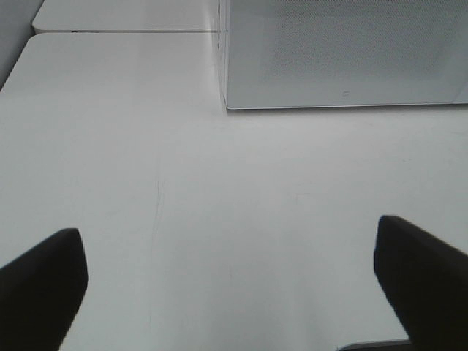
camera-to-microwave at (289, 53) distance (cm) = 46
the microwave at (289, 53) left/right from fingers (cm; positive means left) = -8
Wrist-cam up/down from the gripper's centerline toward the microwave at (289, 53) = up
